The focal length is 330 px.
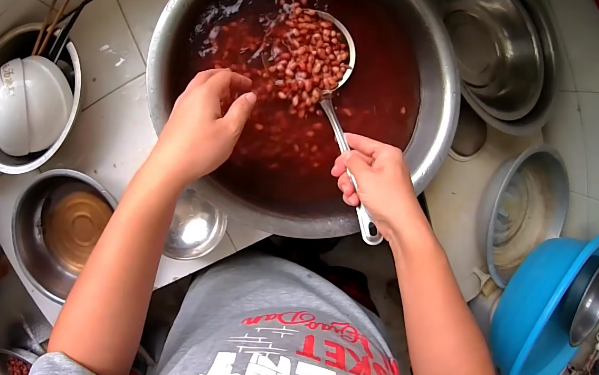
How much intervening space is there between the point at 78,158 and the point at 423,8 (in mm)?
578

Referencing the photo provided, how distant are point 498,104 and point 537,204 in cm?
30.8

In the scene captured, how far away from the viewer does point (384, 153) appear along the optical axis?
35.8 centimetres

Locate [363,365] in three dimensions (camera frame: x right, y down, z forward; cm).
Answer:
(6.8, 17.6, 28.8)

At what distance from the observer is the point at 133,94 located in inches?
18.00

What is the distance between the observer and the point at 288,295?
43.3 centimetres

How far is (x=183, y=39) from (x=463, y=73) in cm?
51.8

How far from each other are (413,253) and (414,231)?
0.077ft

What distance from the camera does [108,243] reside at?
0.246 meters

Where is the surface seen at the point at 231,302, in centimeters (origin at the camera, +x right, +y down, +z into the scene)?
(-9.1, 15.5, 41.6)

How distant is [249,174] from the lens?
1.479ft

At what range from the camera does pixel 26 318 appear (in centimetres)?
46.2

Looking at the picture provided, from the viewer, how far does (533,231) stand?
63.2 centimetres

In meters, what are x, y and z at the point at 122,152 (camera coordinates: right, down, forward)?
(-0.277, -0.063, 0.460)

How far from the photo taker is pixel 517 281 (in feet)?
1.673

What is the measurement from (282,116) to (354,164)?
0.453 feet

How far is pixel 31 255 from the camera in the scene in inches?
15.53

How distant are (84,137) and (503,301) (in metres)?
0.822

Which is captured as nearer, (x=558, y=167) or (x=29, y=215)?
(x=29, y=215)
